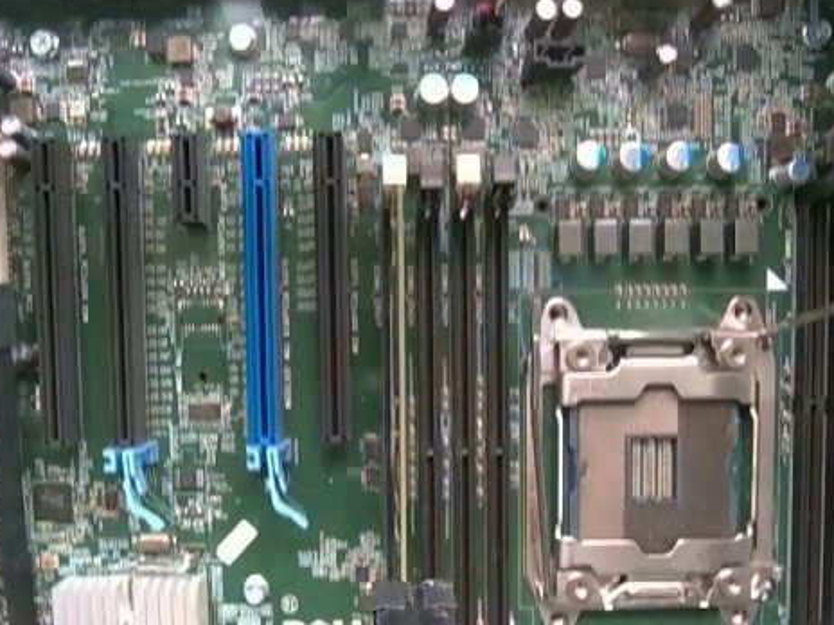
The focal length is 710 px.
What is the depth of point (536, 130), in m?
0.210
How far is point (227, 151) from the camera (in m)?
0.211
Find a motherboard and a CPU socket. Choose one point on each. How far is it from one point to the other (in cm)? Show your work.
Motherboard: at (414, 284), depth ≈ 21.2 cm
CPU socket: at (649, 437), depth ≈ 21.3 cm
Difference in the image plane ≈ 8.5 cm
Depth difference = 21.3 - 21.2 = 0.1 cm
Total distance = √(difference in the image plane² + depth difference²) = √(8.5² + 0.1²) = 8.5 cm
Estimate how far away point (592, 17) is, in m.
0.209
